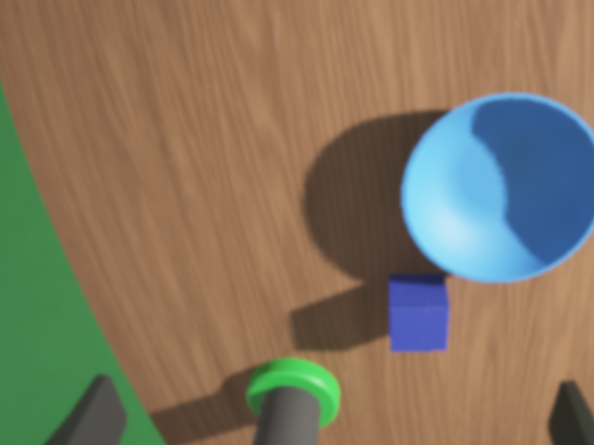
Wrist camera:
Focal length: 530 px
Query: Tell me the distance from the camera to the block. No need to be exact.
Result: Estimated at 39 cm.
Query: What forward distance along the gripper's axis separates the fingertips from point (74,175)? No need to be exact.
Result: I'd say 29 cm.
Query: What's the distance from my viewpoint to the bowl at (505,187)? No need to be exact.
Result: Close to 38 cm.
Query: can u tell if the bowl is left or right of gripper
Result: I'd say right.
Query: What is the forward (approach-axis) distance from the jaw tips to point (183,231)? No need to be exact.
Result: Something like 29 cm.
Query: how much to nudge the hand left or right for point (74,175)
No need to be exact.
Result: It's 24 cm to the left.
